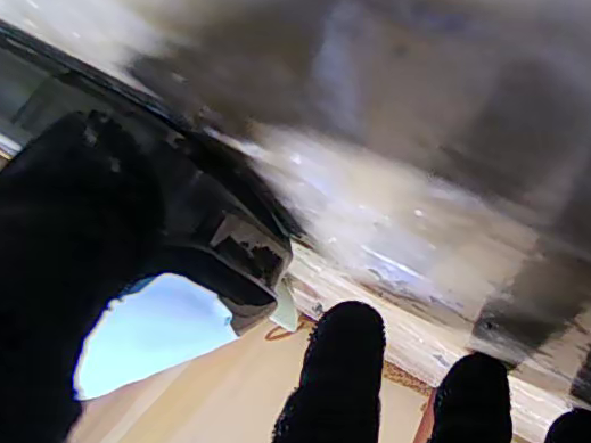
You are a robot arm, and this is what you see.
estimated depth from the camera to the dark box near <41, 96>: 11.8 cm
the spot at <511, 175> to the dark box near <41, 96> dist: 9.1 cm
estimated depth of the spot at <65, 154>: 8.4 cm
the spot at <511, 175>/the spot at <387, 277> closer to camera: The spot at <511, 175>
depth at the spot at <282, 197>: 12.3 cm
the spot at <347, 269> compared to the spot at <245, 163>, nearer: The spot at <245, 163>
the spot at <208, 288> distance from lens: 12.0 cm
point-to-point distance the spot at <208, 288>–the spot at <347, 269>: 5.4 cm
